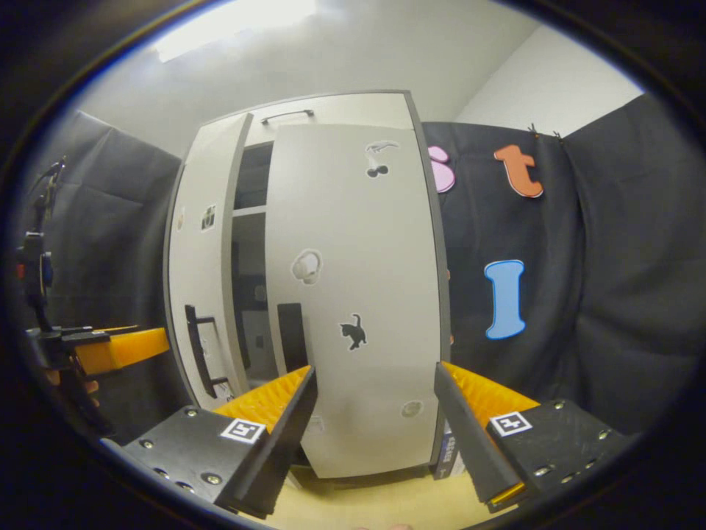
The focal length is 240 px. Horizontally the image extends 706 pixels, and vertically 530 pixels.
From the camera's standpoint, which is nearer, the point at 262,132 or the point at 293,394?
the point at 293,394

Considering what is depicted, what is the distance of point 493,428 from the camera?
56 millimetres

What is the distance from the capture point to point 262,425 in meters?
0.068

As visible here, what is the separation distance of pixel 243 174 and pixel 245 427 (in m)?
0.623

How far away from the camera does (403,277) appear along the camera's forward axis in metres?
0.339

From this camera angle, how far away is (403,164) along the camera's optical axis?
0.353m

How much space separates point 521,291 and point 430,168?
589mm

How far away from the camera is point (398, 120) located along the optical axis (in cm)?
38.1

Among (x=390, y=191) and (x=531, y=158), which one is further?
(x=531, y=158)

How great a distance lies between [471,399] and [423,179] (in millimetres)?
364

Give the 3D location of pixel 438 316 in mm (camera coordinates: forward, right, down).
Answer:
(341, 133, 90)

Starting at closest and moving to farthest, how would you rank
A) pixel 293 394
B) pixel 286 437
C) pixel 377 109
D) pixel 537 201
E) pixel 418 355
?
pixel 286 437, pixel 293 394, pixel 418 355, pixel 377 109, pixel 537 201

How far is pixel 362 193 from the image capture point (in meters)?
0.338

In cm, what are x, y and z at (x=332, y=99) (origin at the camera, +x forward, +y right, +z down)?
(39.7, -5.4, -41.5)

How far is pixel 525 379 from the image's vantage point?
2.025ft

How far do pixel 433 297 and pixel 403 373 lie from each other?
0.145 meters

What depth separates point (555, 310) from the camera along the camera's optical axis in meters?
0.596

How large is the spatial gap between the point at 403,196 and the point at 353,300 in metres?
0.197

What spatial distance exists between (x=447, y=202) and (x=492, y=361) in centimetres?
64.9

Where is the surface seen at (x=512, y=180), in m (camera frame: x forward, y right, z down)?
(0.665, 0.578, -0.358)

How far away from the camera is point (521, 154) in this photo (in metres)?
0.661

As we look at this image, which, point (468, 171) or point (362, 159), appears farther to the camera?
point (468, 171)

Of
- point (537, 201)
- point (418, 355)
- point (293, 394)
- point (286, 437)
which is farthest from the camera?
point (537, 201)
